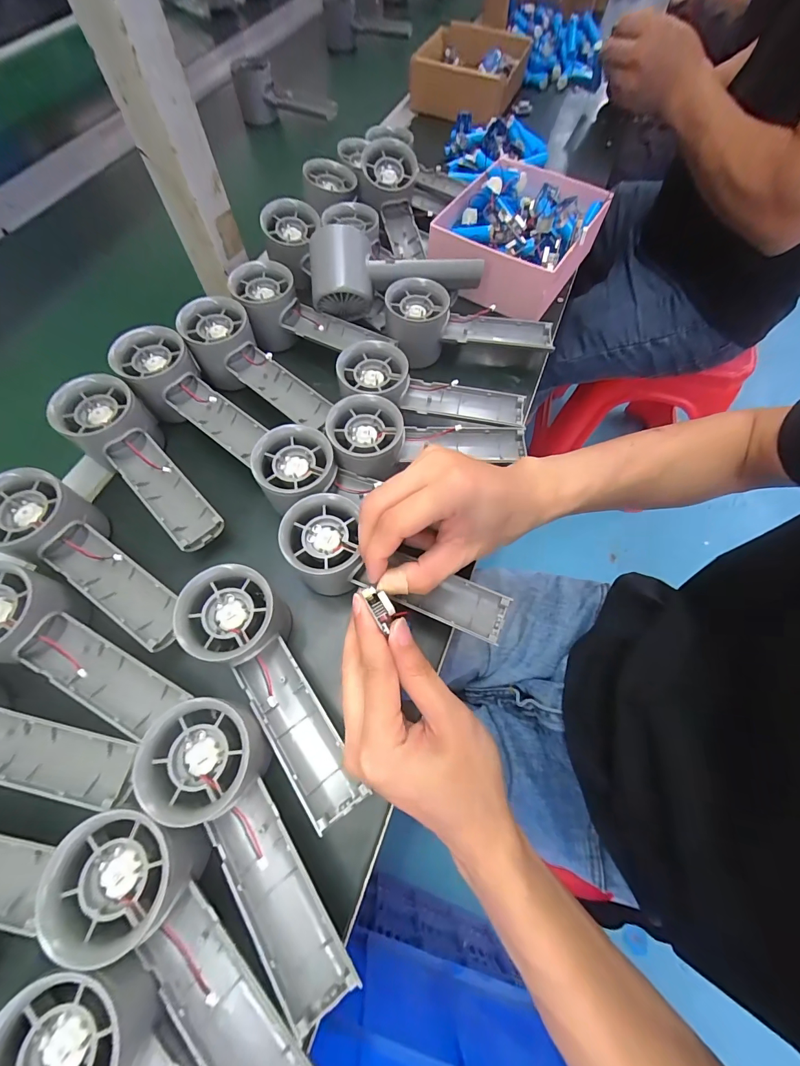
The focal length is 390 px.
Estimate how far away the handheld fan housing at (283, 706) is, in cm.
24.1
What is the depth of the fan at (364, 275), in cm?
37.2
